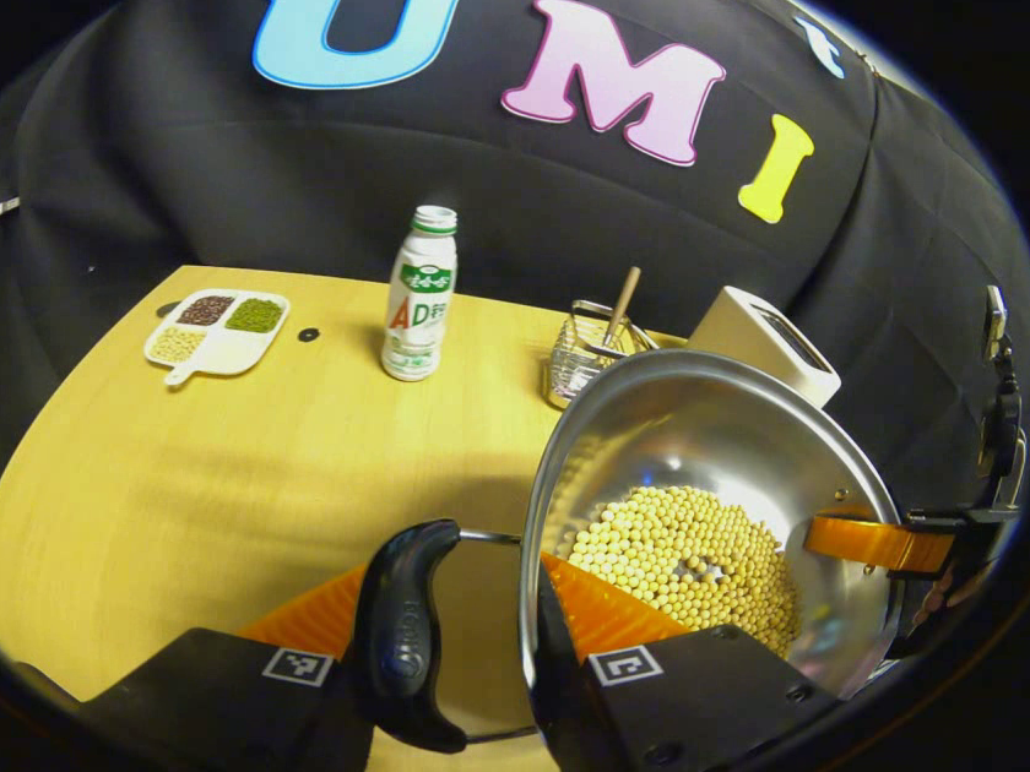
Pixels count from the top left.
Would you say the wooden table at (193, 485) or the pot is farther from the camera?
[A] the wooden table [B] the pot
A
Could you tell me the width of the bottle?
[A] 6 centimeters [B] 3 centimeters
A
